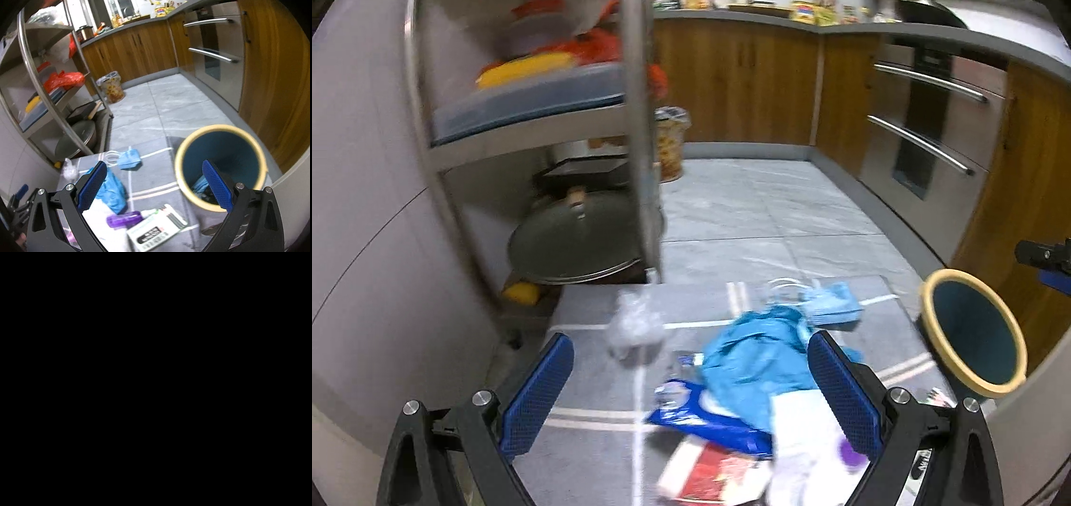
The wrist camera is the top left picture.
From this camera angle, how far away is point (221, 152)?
1.293 ft

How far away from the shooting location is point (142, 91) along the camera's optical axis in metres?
1.281

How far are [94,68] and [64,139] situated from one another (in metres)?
1.010

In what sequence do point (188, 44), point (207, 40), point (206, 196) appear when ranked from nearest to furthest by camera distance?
point (206, 196) < point (207, 40) < point (188, 44)

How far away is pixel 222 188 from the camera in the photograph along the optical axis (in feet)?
0.217

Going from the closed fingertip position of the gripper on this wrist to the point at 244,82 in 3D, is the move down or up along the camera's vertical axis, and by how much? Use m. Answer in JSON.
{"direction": "up", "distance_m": 0.258}

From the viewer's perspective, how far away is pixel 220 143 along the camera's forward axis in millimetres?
369

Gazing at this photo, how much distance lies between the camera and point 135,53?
46.45 inches

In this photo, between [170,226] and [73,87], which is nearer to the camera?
[170,226]

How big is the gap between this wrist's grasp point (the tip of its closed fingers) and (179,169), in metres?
0.176

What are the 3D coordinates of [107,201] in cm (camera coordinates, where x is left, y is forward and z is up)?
(12.6, 25.0, -19.2)

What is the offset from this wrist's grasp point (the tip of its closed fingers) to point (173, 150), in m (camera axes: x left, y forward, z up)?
(-0.057, 0.240, -0.036)

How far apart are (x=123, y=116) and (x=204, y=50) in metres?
0.851

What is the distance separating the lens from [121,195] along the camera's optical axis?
26.4 centimetres

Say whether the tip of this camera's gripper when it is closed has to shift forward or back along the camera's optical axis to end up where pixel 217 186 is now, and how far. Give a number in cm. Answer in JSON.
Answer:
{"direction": "back", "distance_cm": 5.5}

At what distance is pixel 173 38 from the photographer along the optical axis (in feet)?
3.546

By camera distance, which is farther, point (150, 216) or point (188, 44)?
point (188, 44)

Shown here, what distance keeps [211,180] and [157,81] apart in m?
1.458

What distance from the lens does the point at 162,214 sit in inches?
8.62

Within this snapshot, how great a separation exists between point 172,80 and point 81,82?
3.409 feet

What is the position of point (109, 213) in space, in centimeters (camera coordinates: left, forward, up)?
(12.3, 24.2, -22.8)

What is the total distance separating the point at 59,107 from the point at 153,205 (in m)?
0.492

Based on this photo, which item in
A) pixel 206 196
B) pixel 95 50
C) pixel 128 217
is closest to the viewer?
pixel 128 217

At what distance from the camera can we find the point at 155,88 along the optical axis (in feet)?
4.188

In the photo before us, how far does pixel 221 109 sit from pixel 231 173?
524mm

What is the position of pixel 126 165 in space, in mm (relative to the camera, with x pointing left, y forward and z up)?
(91, 349, -116)

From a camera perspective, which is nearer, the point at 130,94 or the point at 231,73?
the point at 231,73
